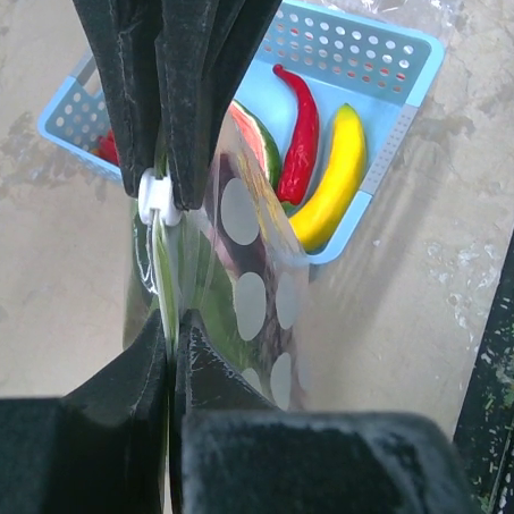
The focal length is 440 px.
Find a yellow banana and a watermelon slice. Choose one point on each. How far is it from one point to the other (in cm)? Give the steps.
Yellow banana: at (316, 221), depth: about 36.4 cm
Watermelon slice: at (255, 133), depth: about 39.1 cm
Offset across the image: about 9.2 cm
Depth offset = 39.1 - 36.4 = 2.7 cm
Distance = sqrt(offset across the image^2 + depth offset^2) = sqrt(9.2^2 + 2.7^2) = 9.6 cm
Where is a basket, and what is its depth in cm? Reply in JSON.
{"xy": [373, 66], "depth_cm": 39.1}
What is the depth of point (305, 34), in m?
0.40
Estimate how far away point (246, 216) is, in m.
0.20
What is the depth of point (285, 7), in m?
0.39
